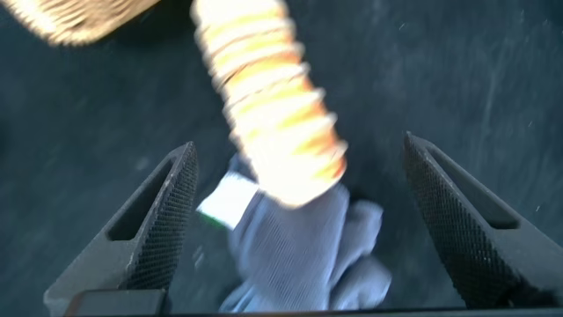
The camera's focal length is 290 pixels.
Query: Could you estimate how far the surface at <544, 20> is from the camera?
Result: Somewhere near 31.0cm.
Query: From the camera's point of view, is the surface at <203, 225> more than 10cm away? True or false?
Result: true
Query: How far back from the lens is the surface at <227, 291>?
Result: The depth is 19.7cm.
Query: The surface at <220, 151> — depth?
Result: Its depth is about 19.5cm.
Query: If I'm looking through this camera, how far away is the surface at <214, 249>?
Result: Approximately 19.4cm.
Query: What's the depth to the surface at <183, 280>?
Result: It's 18.6cm away.
